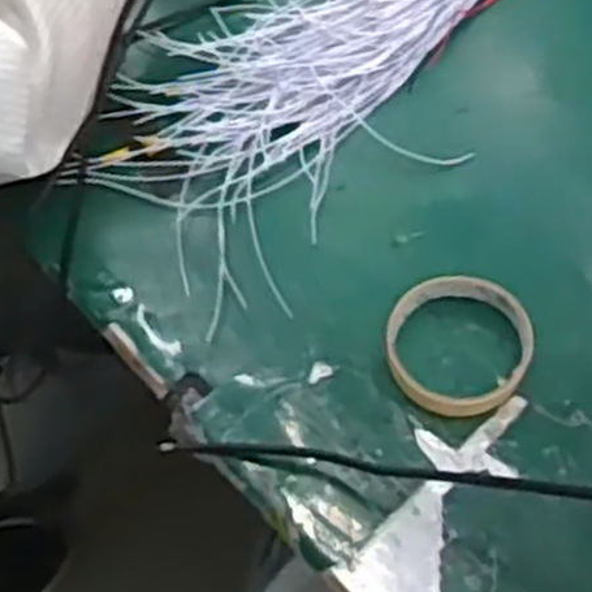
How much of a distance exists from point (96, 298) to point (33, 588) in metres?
0.693

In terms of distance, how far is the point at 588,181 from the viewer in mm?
653

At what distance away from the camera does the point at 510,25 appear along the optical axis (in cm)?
73.2

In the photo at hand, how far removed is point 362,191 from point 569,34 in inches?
8.23

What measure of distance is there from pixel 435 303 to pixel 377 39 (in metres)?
0.197

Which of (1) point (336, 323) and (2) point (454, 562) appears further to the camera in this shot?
(1) point (336, 323)

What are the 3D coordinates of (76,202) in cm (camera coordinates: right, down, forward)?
(-13.5, -5.9, 64.3)

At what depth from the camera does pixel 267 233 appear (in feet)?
2.121

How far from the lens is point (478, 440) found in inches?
22.83

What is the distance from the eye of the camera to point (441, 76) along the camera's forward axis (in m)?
0.707

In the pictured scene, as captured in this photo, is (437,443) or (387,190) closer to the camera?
(437,443)

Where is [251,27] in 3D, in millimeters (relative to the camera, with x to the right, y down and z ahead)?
(-31, -186, 703)

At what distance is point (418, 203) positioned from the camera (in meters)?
0.653

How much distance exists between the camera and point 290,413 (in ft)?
1.938

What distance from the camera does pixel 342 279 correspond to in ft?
2.068

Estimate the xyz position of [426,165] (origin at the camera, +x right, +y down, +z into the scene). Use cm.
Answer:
(8.5, -8.5, 66.3)

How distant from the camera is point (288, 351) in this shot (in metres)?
0.609

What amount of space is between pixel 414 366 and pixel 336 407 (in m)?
0.054

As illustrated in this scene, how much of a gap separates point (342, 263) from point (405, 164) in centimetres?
8.4

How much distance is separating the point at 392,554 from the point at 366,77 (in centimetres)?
31.1
